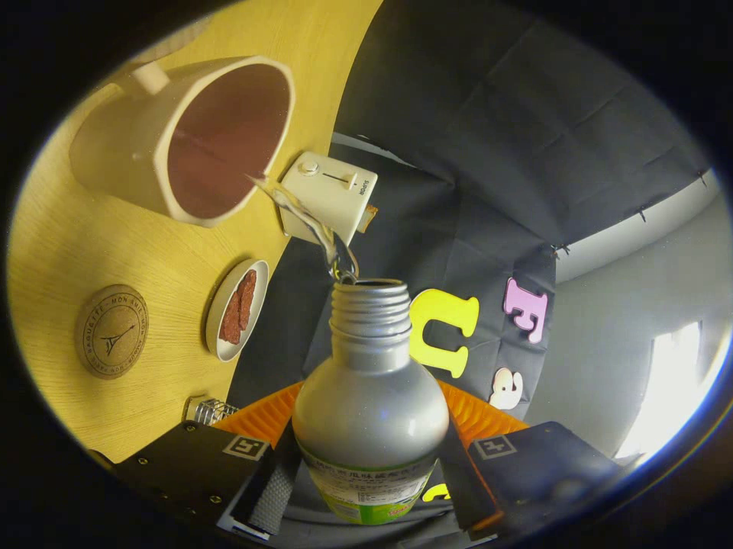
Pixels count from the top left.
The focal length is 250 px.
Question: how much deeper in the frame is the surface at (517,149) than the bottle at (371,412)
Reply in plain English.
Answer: It's 0.718 m farther away.

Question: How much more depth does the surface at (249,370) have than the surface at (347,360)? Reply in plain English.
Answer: Approximately 0.493 m.

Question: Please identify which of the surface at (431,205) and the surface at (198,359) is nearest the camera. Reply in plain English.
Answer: The surface at (198,359) is closer to the camera.

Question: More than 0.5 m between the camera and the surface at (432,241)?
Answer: Yes

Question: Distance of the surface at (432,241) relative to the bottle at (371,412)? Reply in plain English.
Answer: ~0.866 m

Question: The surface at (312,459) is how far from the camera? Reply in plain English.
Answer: Approximately 0.074 m.

